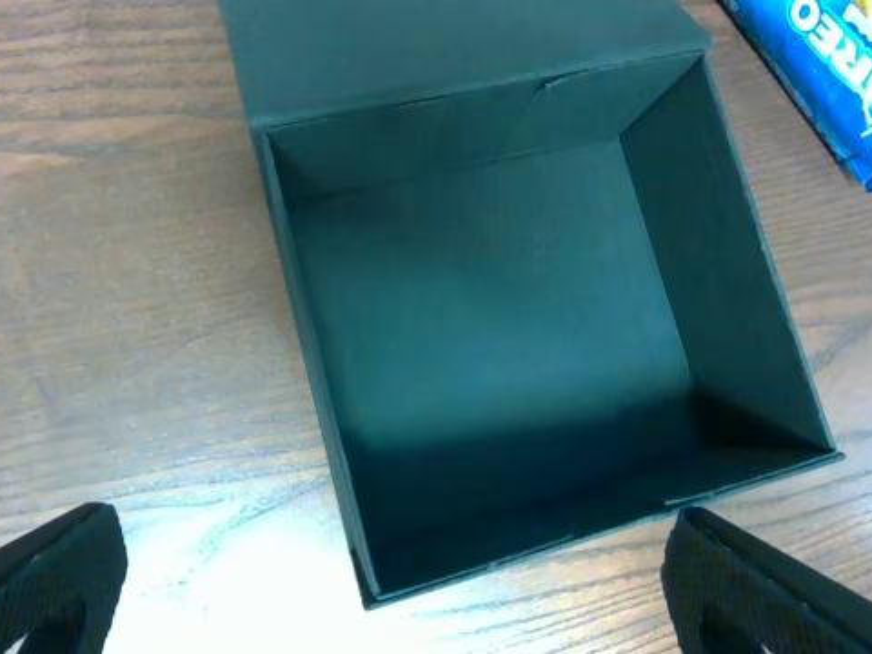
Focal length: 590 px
* **the Oreo packet range from camera:** 31.4 centimeters
* **the box seen at x=560, y=373 forward distance from tips along the gripper's axis:** 19.4 centimeters
* **the box seen at x=560, y=373 offset left or right of the gripper:** 8.9 centimeters right
* **lateral and vertical end effector move to the Oreo packet:** 25.8 centimeters right, then 4.0 centimeters up
